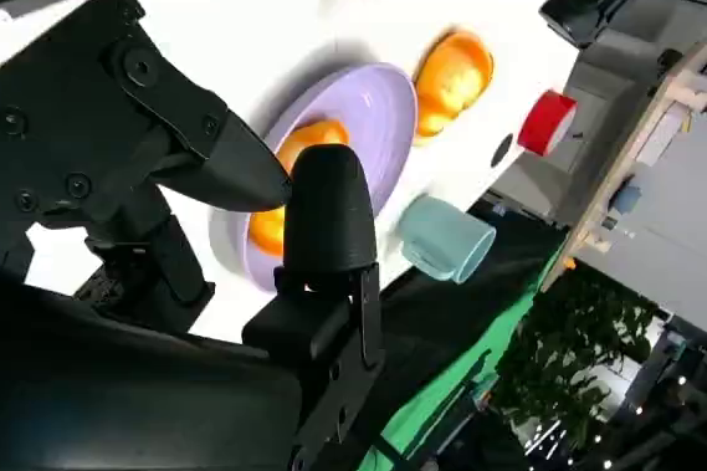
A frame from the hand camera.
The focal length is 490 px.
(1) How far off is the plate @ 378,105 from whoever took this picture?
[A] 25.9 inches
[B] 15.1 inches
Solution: [B] 15.1 inches
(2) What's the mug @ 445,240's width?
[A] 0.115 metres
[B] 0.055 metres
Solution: [A] 0.115 metres
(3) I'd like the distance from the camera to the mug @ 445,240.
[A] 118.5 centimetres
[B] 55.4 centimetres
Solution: [B] 55.4 centimetres
